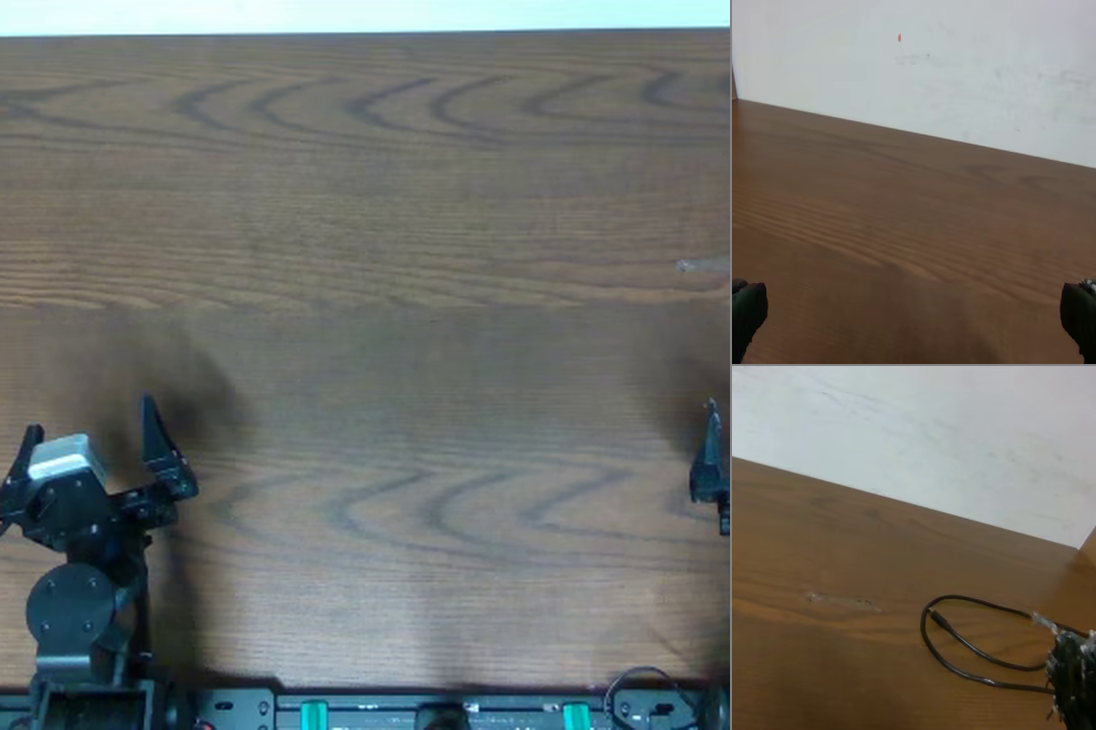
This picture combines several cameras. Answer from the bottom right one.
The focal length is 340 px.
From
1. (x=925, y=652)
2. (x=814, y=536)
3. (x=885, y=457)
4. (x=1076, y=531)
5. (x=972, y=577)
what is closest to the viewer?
(x=925, y=652)

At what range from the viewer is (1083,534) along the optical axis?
74.8 centimetres

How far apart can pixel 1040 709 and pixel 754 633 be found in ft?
0.91

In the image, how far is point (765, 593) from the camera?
0.32 metres

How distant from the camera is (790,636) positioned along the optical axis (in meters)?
0.29

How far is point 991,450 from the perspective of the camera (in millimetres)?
615

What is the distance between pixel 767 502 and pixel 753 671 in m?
0.28

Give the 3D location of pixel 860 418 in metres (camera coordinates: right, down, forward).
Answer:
(-0.089, -0.212, 0.548)

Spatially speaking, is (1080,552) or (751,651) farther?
(1080,552)

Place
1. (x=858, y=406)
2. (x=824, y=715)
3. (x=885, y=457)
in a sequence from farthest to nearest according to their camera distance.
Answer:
(x=885, y=457), (x=858, y=406), (x=824, y=715)

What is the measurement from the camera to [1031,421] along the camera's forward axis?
59.8cm

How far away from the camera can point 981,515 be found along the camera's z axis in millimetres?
686

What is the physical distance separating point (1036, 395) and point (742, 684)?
1.918 ft

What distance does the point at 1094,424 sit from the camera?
0.62 m

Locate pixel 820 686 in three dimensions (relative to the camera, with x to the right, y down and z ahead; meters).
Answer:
(-0.076, 0.111, 0.266)

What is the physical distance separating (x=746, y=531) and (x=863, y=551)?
150 millimetres

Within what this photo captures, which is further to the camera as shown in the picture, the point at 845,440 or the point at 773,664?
the point at 845,440

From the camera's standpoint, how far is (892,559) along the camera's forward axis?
0.46 meters

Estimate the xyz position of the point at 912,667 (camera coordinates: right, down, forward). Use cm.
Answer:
(-0.2, 11.2, 31.9)

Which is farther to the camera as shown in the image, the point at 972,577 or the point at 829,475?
the point at 829,475

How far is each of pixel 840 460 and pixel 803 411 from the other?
0.325 ft

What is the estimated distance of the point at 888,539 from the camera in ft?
1.64

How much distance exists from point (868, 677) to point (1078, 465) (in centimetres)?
56.4
